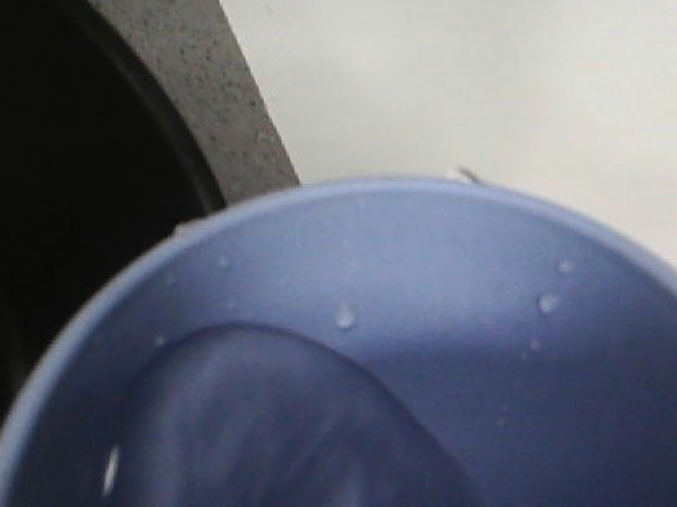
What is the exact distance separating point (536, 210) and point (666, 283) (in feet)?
0.07

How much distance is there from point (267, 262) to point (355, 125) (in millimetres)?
267

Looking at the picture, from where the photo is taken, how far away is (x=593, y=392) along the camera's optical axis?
0.342 feet

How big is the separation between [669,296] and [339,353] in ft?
0.15

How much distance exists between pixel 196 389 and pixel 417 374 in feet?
0.11

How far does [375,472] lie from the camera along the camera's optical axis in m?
0.11

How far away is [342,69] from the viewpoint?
0.36 m

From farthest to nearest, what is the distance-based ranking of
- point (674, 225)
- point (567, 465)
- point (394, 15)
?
point (394, 15)
point (674, 225)
point (567, 465)

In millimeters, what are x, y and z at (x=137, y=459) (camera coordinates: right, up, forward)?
(-23, -23, 94)

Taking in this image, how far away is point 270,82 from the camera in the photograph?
0.39m

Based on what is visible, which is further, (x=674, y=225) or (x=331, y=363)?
(x=674, y=225)

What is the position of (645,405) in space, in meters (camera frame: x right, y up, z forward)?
(0.038, -0.019, 0.098)

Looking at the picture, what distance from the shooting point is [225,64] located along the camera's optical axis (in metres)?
0.39

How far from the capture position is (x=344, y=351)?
0.393 ft

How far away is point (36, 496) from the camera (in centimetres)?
8.4

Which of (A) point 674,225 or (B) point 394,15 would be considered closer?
(A) point 674,225

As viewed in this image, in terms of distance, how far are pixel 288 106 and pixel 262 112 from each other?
0.045ft

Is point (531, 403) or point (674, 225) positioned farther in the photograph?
point (674, 225)

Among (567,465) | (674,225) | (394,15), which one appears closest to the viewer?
(567,465)

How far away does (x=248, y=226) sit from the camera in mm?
107

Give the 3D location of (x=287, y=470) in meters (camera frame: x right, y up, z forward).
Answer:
(-0.007, -0.028, 0.105)

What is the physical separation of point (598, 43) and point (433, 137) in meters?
0.08

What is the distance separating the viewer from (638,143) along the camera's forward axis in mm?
295
